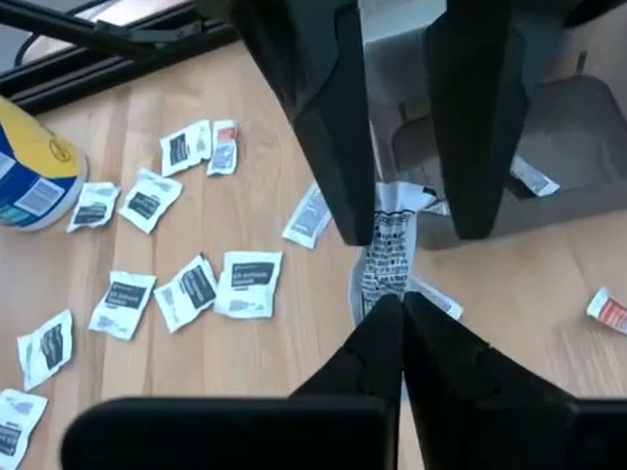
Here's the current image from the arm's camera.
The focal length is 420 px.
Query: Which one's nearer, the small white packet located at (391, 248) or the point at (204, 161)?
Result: The small white packet located at (391, 248) is nearer.
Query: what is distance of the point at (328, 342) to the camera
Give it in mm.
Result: Maybe 304 mm.
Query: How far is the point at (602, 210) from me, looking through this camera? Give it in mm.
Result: It's about 268 mm away.
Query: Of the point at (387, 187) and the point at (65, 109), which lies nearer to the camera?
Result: Should be the point at (387, 187).
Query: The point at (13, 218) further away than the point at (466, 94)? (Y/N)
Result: Y
